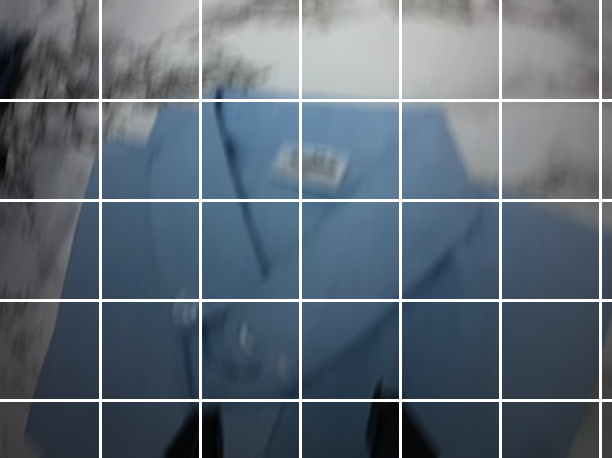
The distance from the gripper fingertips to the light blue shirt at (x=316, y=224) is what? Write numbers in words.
one hundred six millimetres
